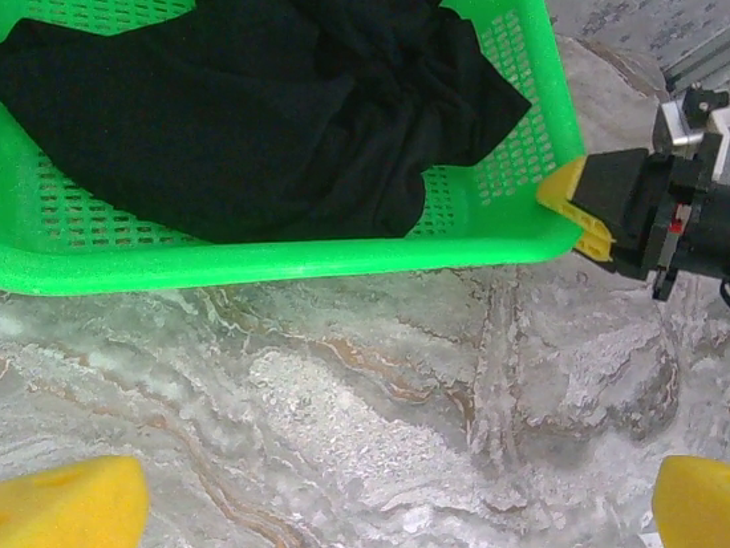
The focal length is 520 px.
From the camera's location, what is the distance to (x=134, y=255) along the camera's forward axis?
0.218 meters

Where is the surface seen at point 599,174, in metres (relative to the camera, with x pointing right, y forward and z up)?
(0.143, 0.313, 0.061)

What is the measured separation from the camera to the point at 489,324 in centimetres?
40.4

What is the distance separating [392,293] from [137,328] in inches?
6.59

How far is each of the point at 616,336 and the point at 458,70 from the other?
0.278m

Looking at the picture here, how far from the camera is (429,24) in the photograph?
1.160 feet

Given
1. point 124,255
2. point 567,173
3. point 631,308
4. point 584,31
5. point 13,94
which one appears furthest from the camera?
point 584,31

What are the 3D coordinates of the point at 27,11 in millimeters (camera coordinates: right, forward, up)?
(-199, 320, 155)

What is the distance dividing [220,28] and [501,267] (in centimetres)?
26.6

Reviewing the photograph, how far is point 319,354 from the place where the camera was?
1.114 feet

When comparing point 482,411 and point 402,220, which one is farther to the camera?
point 482,411

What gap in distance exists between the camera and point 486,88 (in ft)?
1.236

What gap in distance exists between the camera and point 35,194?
0.294m

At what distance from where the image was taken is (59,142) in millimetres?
288

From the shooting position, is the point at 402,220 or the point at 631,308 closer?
the point at 402,220

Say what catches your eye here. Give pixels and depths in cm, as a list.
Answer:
- basket [292,256]: 24.4 cm

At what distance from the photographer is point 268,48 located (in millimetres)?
305

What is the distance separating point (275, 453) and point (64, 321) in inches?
5.42
